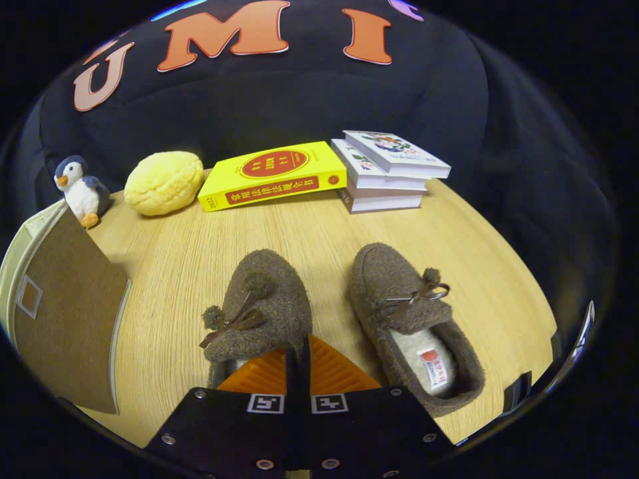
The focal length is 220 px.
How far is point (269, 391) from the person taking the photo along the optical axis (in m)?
0.072

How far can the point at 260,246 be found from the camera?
12.03 inches

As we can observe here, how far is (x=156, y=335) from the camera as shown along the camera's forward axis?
17.9cm

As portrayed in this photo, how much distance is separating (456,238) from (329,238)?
9.27 inches

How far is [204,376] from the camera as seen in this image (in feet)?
0.507

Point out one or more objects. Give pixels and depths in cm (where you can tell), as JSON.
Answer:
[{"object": "penguin toy", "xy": [78, 189]}, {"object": "storage box", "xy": [63, 309]}, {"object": "counter", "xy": [293, 226], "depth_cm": 34.3}]

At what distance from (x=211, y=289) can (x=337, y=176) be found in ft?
0.936

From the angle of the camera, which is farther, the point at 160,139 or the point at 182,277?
the point at 160,139

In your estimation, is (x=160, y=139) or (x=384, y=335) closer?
(x=384, y=335)

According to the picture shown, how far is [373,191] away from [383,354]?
307 mm

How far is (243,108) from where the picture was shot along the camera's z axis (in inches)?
18.01

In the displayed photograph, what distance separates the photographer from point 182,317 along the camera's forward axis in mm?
206

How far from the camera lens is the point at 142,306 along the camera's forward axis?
0.205 metres

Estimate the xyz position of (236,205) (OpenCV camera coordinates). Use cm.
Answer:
(-14.6, -7.1, 36.5)

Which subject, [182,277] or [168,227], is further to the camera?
[168,227]

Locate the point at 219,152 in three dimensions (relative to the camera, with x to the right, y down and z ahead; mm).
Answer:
(-280, -292, 538)

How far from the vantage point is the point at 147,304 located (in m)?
0.209

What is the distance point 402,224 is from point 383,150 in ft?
0.597
